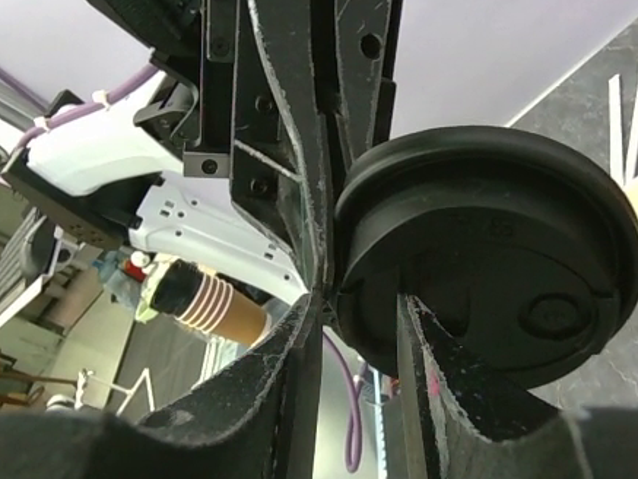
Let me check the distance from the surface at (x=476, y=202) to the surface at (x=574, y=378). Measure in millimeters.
I get 406 mm.
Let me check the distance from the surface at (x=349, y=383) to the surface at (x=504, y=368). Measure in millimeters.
I get 560 mm.
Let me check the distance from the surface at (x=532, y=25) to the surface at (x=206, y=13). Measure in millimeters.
I get 627 mm.
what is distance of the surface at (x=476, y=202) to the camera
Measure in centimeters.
I'd say 12.7 cm.
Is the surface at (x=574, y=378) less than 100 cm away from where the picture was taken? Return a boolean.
true
